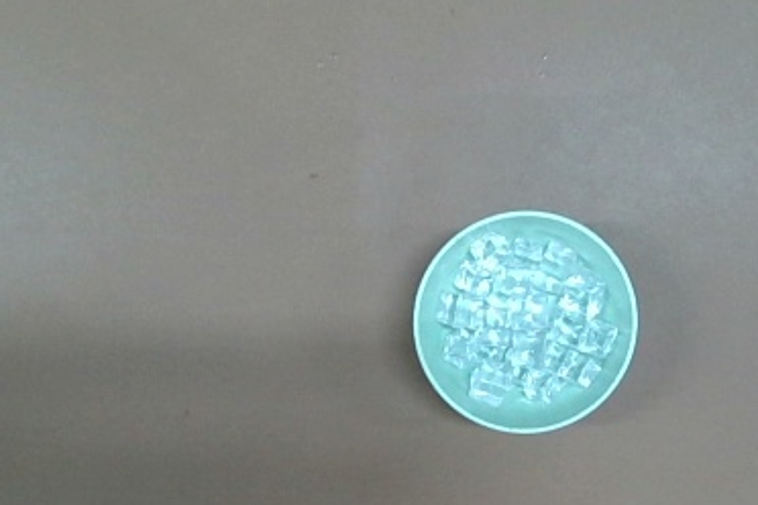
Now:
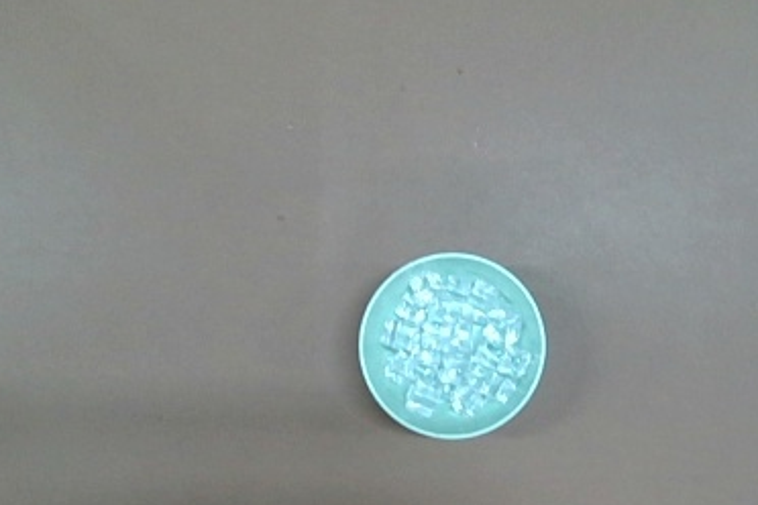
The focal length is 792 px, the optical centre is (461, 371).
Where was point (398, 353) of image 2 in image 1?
[459, 332]
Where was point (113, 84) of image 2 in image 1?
[109, 23]
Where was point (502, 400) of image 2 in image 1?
[584, 383]
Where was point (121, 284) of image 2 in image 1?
[133, 261]
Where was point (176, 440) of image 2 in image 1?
[205, 439]
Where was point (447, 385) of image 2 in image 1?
[518, 368]
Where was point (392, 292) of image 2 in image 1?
[450, 260]
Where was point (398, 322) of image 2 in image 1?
[458, 296]
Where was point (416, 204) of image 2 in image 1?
[474, 152]
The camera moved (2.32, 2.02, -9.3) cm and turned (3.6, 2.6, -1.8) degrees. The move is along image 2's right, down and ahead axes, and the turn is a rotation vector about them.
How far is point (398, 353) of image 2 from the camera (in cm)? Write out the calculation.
In image 1: (459, 332)
Lens distortion: small
Corrected for the turn = (459, 332) rotated by (-3.6, -2.6, 1.8) degrees = (423, 381)
Shift in y = 381 - 353 = 28 px
Pixels from centre = 381 - 371 = 10 px
Depth = (focal length × move down - pixels from centre × move ahead) / shift = (792 × 2.02 - 10 × (-9.3)) / 28 = (1599.84 - (-93)) / 28 = 1692.84 / 28 = 60.5 cm
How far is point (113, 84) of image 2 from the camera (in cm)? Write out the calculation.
In image 1: (109, 23)
Lens distortion: small
Corrected for the turn = (109, 23) rotated by (-3.6, -2.6, 1.8) degrees = (85, 63)
Shift in x = 85 - 113 = -28 px
Pixels from centre = 85 - 461 = -376 px
Depth = (focal length × move right - pixels from centre × move ahead) / shift = (792 × 2.32 - (-376) × (-9.3)) / (-28) = (1837.44 - 3496.8) / (-28) = -1659.36 / (-28) = 59.3 cm
